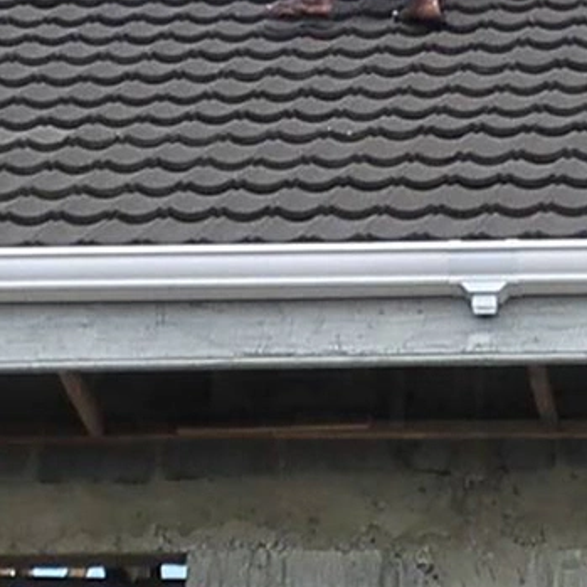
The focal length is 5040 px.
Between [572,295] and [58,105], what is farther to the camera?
[58,105]

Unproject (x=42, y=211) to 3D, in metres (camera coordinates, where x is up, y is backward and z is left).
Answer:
(0.24, -14.56, 0.72)

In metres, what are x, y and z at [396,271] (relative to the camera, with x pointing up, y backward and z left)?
(0.06, -12.97, -0.26)

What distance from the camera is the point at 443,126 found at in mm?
15500

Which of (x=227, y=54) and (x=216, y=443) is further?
(x=227, y=54)

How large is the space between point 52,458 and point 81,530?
299mm

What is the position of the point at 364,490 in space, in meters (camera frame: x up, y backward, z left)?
(-0.55, -14.15, -0.20)

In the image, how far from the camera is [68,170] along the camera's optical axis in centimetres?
1536

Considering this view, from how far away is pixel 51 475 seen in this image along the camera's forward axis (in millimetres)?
14554

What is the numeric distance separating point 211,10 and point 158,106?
2.08m

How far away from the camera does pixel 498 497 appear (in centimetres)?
1402

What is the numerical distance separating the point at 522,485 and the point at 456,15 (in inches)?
168

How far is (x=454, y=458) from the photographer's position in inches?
557

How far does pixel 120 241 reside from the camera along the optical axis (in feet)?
45.3

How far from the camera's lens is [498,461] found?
14.1 meters

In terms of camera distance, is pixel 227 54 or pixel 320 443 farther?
pixel 227 54

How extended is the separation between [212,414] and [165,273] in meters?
1.23

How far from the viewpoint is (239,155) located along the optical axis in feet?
50.1

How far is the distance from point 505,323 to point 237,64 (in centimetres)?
431

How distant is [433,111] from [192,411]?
6.33 ft

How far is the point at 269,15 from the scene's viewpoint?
18159 mm
